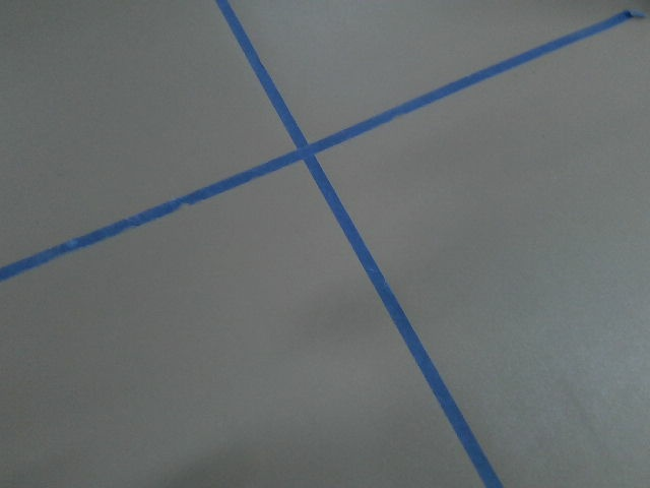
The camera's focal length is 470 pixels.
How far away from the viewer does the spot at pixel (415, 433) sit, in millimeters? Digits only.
305

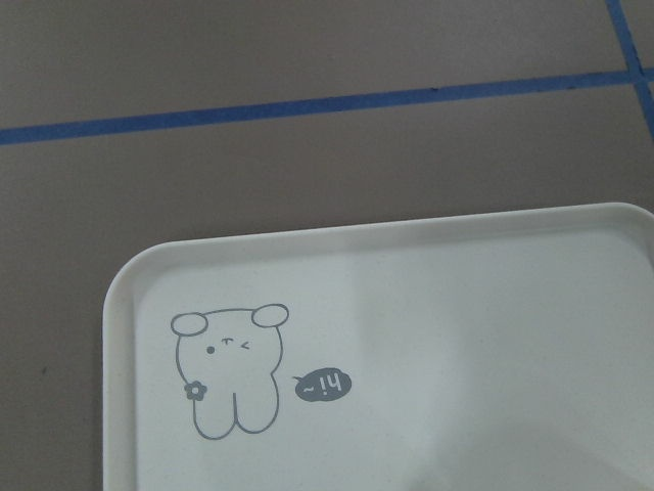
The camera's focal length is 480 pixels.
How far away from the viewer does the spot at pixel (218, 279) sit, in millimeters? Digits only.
252

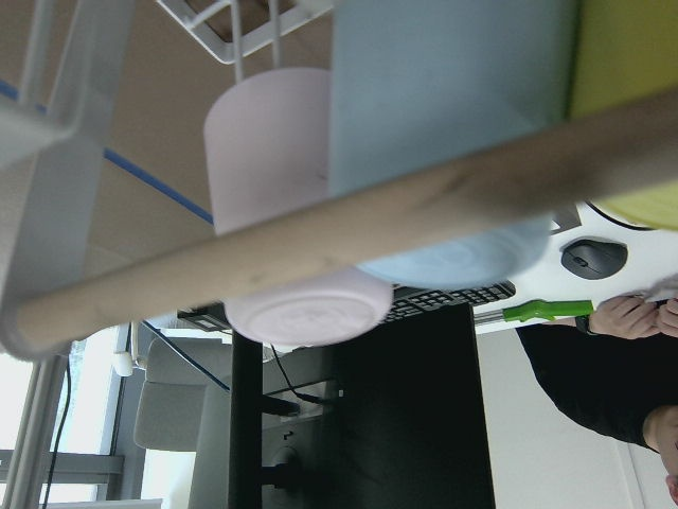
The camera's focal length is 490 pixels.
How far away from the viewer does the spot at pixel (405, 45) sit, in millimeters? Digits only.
119

